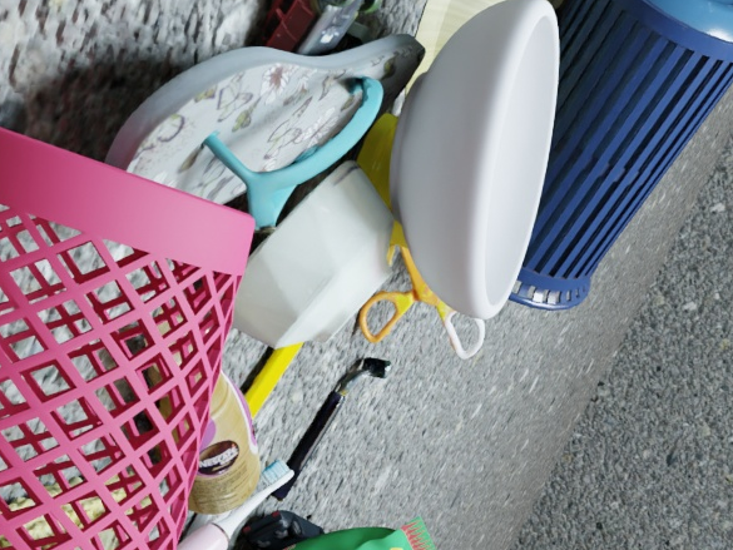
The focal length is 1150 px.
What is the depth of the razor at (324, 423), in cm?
93.4
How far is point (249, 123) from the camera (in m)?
0.514
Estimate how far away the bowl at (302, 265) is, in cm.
64.0
